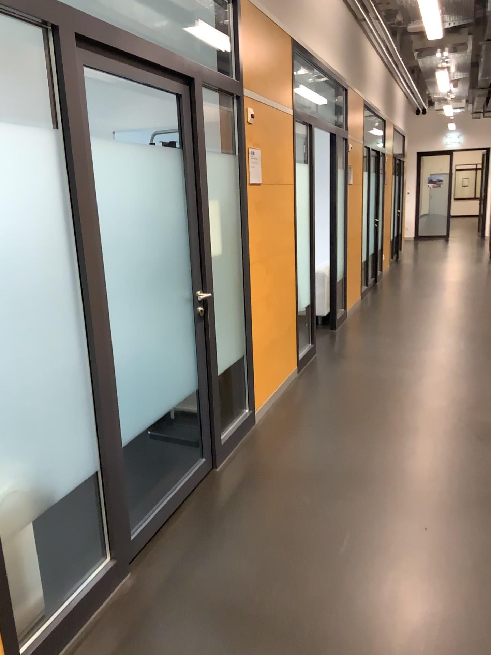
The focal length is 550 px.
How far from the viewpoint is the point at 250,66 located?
3361 millimetres

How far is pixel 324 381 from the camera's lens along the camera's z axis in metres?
4.47

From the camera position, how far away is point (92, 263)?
196 centimetres

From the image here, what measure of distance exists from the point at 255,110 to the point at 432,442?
2.33 m

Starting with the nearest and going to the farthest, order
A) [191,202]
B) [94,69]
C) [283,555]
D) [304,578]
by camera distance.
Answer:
[94,69] → [304,578] → [283,555] → [191,202]

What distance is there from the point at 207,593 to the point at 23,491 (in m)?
0.86

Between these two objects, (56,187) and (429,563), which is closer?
(56,187)

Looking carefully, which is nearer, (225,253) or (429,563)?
(429,563)

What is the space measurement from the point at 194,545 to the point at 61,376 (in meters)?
1.06

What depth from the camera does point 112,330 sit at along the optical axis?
216 centimetres

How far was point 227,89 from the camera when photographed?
303 cm

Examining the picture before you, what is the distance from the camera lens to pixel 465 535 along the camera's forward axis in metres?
2.42

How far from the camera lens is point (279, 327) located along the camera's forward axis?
4.17m

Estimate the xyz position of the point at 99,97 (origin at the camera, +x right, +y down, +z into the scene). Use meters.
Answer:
(-1.05, -1.62, 3.96)

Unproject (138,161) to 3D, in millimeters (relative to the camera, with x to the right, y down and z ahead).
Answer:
(-443, -663, 2275)

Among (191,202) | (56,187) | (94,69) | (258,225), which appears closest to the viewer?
(56,187)

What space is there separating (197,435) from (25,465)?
70.2 inches

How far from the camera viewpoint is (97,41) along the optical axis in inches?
78.9

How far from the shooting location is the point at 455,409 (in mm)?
3764

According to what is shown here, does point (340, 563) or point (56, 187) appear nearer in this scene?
point (56, 187)

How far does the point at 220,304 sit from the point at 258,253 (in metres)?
0.63

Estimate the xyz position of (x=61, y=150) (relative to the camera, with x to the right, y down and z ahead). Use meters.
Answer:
(-0.63, -0.58, 1.87)

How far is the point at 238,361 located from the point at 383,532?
1410 millimetres
